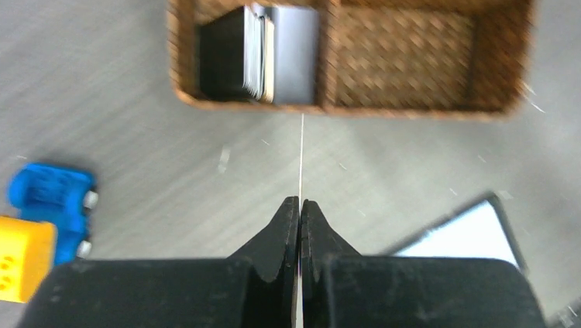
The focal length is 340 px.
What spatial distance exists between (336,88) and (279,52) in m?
0.073

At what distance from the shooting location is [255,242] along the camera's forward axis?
0.303 feet

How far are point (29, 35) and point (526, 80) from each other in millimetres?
458

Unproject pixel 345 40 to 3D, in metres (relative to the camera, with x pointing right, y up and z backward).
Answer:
(0.051, 0.113, -0.302)

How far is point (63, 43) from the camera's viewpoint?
0.287 meters

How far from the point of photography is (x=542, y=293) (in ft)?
1.240

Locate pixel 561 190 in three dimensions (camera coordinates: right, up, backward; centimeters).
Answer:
(29.9, -2.9, -35.3)

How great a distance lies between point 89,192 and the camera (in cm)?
30.2

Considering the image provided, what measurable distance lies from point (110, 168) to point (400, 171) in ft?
0.909

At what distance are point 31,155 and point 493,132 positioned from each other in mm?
441

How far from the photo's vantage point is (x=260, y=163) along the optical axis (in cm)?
32.1

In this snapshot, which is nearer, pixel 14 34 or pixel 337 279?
pixel 337 279

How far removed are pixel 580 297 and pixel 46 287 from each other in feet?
1.744

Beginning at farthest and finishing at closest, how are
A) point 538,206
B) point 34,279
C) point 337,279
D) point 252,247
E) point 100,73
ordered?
point 538,206 > point 100,73 > point 34,279 > point 252,247 > point 337,279

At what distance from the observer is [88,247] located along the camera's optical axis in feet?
1.045

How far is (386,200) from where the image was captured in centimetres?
33.9

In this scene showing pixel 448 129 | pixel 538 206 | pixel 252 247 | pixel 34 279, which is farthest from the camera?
pixel 538 206

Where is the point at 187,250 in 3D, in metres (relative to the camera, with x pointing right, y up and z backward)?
(-0.101, -0.085, -0.333)

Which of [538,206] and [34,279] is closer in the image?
[34,279]

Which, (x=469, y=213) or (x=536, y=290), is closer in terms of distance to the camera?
(x=469, y=213)

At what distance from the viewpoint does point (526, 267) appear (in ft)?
1.210

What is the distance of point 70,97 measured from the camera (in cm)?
29.7

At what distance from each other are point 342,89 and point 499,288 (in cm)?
29.5
